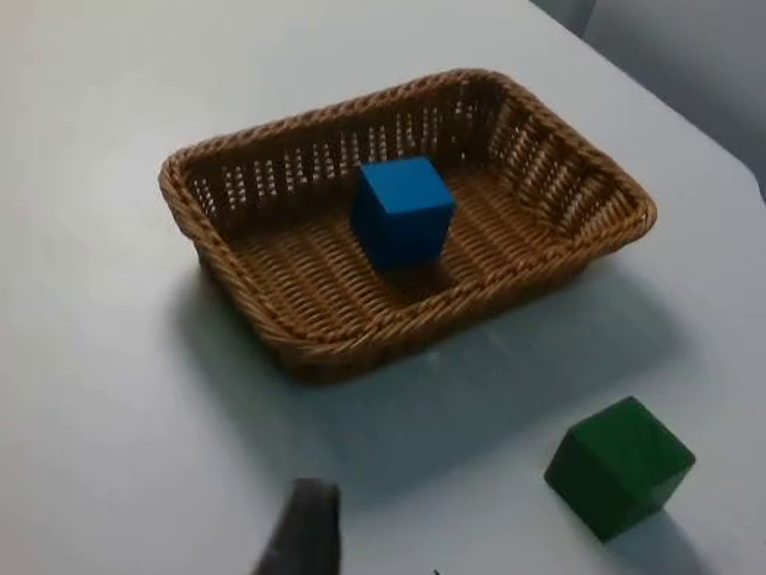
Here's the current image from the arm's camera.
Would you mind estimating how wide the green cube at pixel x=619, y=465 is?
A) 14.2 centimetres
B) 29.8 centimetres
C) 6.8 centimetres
C) 6.8 centimetres
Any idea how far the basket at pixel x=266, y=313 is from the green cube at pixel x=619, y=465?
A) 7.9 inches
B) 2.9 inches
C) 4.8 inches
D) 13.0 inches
A) 7.9 inches
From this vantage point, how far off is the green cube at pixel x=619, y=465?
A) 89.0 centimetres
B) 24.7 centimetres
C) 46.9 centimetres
C) 46.9 centimetres
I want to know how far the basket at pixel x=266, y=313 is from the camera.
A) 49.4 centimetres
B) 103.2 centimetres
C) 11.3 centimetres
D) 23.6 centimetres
A) 49.4 centimetres
